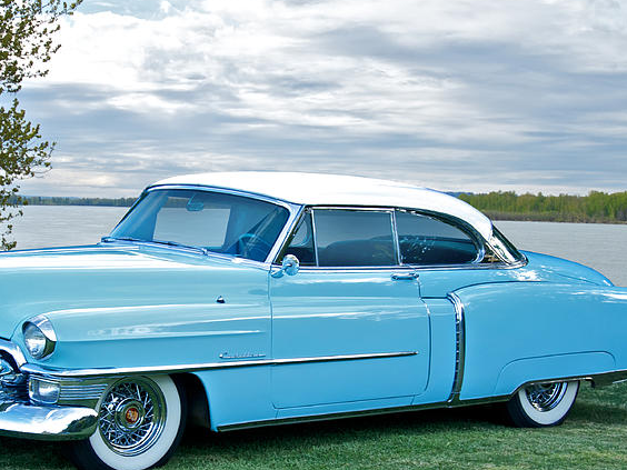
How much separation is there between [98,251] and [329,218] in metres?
1.54

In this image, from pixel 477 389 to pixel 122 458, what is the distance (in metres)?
2.67

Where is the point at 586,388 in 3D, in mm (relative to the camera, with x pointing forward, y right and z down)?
(10298, 2737, 1538)

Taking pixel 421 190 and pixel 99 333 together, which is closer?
pixel 99 333

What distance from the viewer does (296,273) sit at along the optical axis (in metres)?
6.30

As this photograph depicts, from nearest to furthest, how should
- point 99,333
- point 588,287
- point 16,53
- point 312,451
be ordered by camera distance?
point 99,333 < point 312,451 < point 588,287 < point 16,53

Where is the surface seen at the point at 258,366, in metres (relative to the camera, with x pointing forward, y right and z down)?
(5.96, -0.33, 0.78)

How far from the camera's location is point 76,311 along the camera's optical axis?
5.32 metres

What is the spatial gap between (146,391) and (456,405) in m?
2.38

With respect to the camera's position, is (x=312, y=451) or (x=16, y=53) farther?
(x=16, y=53)

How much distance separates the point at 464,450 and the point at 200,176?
2.66m

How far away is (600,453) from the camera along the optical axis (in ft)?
22.0

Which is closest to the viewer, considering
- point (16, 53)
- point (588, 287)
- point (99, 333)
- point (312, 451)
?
point (99, 333)

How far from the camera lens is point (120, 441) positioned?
5627 mm

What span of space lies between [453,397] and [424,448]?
50 cm

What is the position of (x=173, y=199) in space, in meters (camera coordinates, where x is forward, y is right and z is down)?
(7.10, -0.99, -0.25)

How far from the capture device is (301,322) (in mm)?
6182

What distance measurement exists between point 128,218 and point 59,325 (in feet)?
7.30

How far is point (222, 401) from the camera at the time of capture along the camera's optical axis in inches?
230

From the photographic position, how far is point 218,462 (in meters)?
5.97

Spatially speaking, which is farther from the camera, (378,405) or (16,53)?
(16,53)

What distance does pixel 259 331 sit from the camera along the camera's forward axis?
5.97 meters

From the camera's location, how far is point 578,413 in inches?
334
